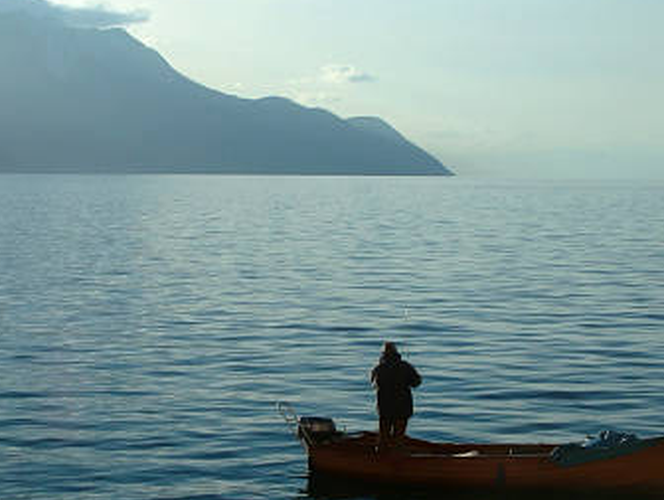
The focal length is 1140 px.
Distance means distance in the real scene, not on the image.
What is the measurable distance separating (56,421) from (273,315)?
74.0 feet

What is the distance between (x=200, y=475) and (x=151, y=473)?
1146 millimetres

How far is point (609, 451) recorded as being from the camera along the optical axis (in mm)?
23341

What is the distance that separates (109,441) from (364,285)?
37.6 meters

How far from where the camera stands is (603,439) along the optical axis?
2371cm

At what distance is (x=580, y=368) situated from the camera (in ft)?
128

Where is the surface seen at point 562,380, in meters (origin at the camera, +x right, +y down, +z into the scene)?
(7.48, 4.24, 36.95)

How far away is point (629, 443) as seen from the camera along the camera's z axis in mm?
23396

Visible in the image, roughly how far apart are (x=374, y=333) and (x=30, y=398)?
17431 millimetres

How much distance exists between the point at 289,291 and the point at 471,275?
1490 cm

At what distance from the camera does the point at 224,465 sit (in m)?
26.7

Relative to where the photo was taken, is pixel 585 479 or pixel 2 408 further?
pixel 2 408

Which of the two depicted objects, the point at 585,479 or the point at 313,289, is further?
the point at 313,289

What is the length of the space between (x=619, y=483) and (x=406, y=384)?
202 inches

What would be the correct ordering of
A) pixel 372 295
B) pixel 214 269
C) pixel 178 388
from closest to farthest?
pixel 178 388, pixel 372 295, pixel 214 269

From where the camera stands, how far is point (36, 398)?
3389cm

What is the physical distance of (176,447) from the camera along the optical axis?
92.7 feet

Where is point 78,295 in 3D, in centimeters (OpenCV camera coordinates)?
(-1325, 239, 5970)

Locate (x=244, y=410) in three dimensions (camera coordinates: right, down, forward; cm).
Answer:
(-254, 462, 3276)

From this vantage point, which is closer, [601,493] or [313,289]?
[601,493]

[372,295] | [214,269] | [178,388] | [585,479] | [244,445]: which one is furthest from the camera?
[214,269]

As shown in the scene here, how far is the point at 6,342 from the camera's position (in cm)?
4413

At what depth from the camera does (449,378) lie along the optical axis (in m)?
37.9
